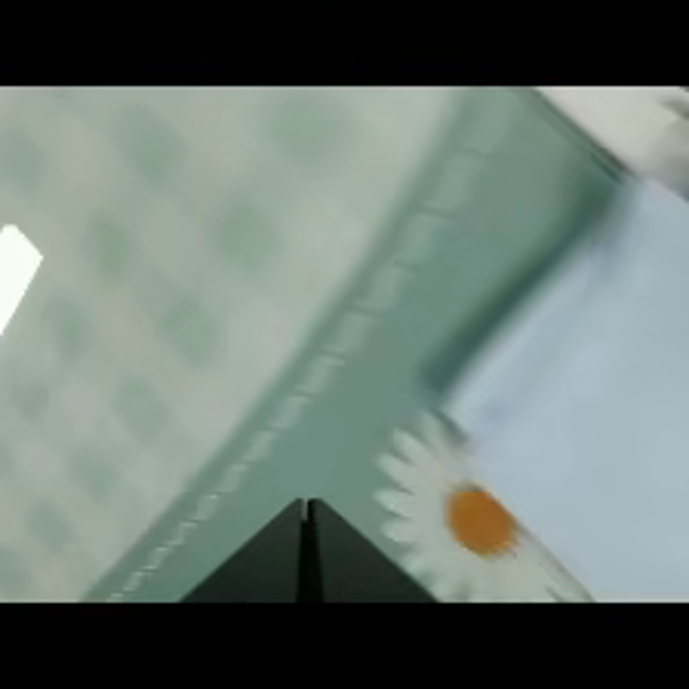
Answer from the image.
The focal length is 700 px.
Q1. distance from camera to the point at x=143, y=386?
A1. 0.496 m

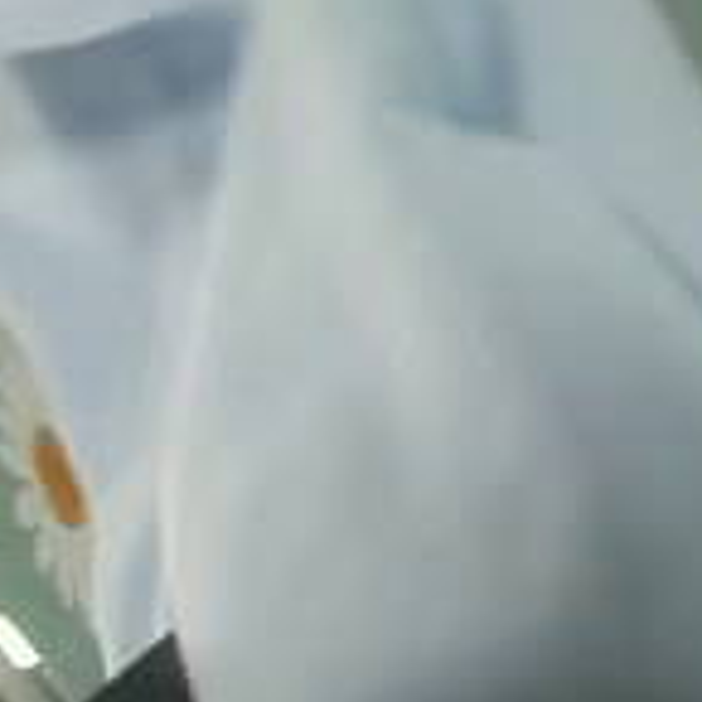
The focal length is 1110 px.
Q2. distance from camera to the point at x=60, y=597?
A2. 0.442 m

